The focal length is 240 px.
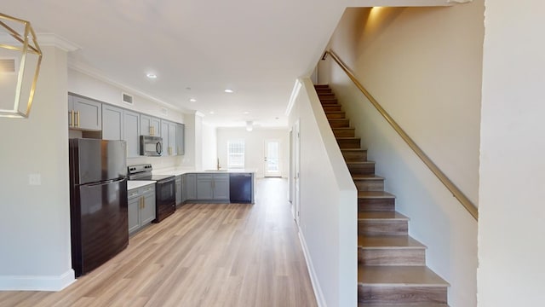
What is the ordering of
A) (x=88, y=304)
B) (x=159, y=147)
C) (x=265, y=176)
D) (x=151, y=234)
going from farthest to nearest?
1. (x=265, y=176)
2. (x=159, y=147)
3. (x=151, y=234)
4. (x=88, y=304)

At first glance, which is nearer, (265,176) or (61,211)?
(61,211)

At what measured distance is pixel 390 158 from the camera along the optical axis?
9.19ft

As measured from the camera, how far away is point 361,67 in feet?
11.8

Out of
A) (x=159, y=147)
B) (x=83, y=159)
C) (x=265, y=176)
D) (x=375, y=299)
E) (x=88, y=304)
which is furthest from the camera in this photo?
(x=265, y=176)

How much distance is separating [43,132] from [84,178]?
61cm

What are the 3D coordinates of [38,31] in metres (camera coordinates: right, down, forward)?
(-2.23, -1.16, 2.33)

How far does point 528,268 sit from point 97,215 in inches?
143

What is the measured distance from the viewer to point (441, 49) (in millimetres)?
1943

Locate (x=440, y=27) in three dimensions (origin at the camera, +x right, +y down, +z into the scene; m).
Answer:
(1.35, -1.01, 1.95)

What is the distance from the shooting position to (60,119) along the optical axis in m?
2.59

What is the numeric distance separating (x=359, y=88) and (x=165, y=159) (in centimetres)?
509

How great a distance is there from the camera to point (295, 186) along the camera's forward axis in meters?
4.66

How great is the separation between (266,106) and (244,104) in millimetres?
575

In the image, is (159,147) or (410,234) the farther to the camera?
(159,147)

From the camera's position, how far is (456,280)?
1.83 meters

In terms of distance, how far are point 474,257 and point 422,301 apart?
547 mm

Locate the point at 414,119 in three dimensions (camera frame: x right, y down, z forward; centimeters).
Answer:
(136, -32, 235)

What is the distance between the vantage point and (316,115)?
8.51 feet

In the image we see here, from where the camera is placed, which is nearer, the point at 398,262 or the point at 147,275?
the point at 398,262

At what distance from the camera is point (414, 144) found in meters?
2.24

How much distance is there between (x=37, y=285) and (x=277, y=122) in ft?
25.9

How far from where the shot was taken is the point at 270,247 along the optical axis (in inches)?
143
